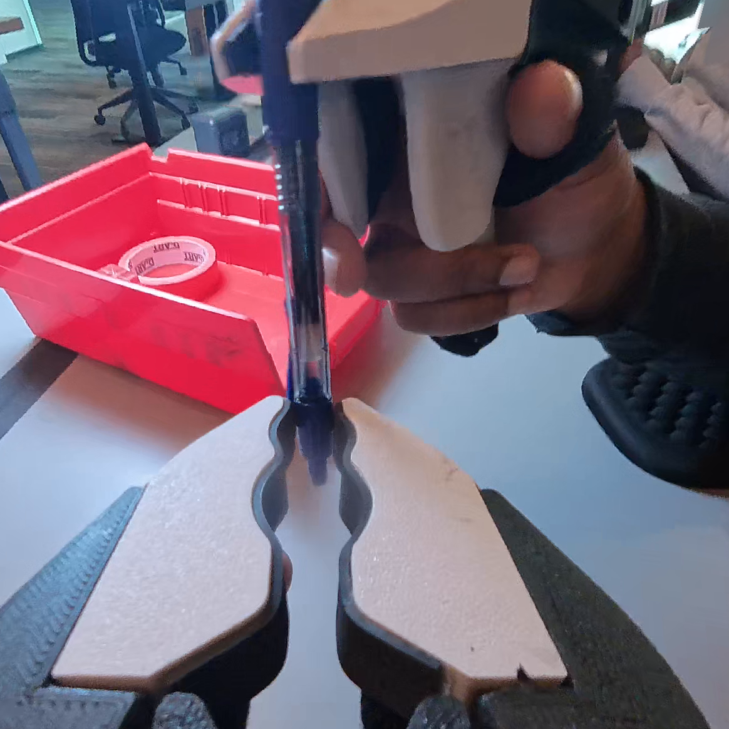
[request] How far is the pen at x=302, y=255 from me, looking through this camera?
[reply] ~0.114 meters
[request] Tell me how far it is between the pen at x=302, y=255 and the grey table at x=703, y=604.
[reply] ~0.293 meters
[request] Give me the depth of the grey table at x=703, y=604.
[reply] ~0.273 meters
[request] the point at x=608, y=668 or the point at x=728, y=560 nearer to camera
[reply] The point at x=608, y=668
